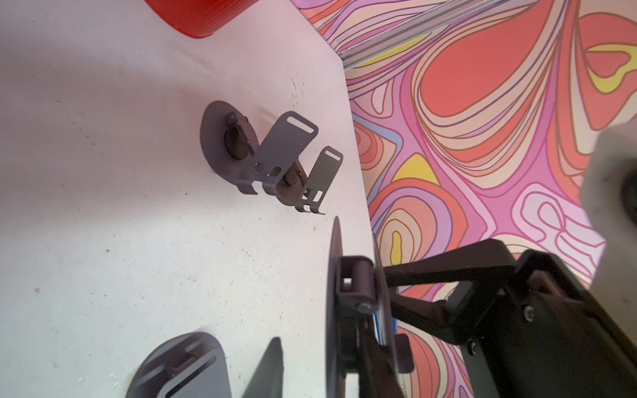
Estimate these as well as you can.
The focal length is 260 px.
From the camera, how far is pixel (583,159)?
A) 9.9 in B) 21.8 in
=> B
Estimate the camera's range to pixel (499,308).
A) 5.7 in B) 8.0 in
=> A
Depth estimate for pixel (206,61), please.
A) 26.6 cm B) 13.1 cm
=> A
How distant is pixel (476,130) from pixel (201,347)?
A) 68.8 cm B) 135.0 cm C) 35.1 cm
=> A
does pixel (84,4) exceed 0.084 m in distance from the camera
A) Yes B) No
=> A
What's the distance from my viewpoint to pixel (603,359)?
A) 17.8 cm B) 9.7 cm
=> B
